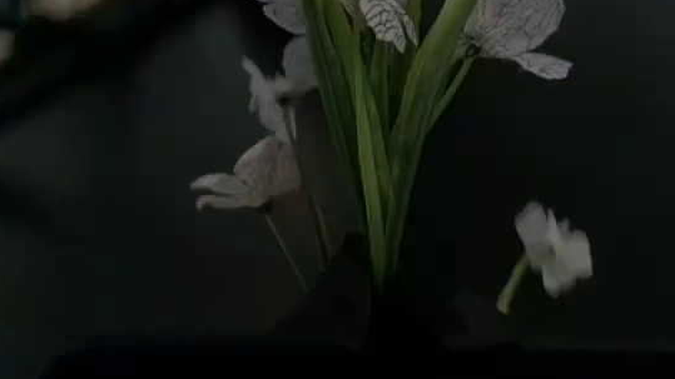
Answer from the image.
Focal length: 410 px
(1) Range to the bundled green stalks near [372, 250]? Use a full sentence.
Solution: The distance between the lens and the bundled green stalks near [372, 250] is 9.3 cm.
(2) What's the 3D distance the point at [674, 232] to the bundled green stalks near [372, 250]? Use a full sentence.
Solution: The Euclidean distance from the point at [674, 232] to the bundled green stalks near [372, 250] measures 15.8 cm.
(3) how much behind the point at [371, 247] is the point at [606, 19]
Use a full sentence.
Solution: Depth-wise, the point at [606, 19] exceeds the point at [371, 247] by 11.9 cm.
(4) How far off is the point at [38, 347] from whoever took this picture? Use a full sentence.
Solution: The distance between the lens and the point at [38, 347] is 25.5 cm.
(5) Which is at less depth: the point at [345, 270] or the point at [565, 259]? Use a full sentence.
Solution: Of the point at [345, 270] and the point at [565, 259], the lower depth value goes to the point at [345, 270].
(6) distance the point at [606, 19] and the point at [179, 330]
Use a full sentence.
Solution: The direct distance between the point at [606, 19] and the point at [179, 330] works out to 28.9 cm.
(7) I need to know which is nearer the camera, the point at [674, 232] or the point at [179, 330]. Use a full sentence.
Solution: In the depth comparison of the point at [674, 232] and the point at [179, 330], the closer one is the point at [674, 232].
